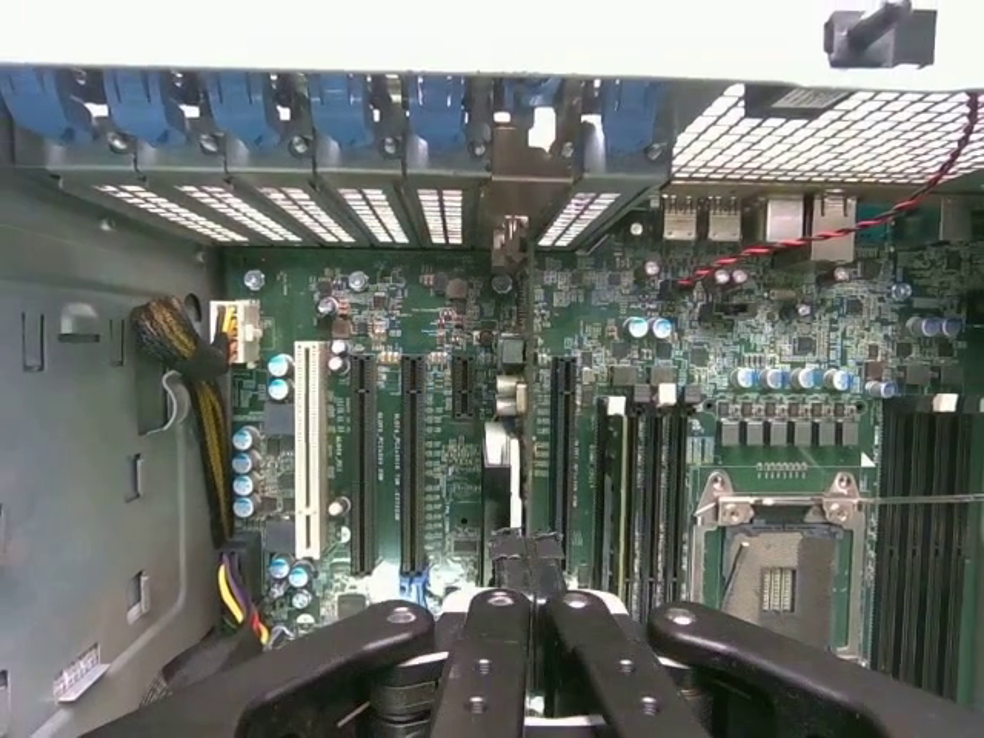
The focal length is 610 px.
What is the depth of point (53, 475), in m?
0.151
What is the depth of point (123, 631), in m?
0.183
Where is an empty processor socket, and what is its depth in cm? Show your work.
Location: (777, 577)
Opposite edges: (692, 542), (863, 583)
Apparent size = sqrt((863 - 692)^2 + (583 - 542)^2) = 176 px
Actual size ≈ 7.9 cm
Distance = focal length * actual size / apparent size = 610 * 7.9 / 176 = 27.4 cm
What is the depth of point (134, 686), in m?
0.186
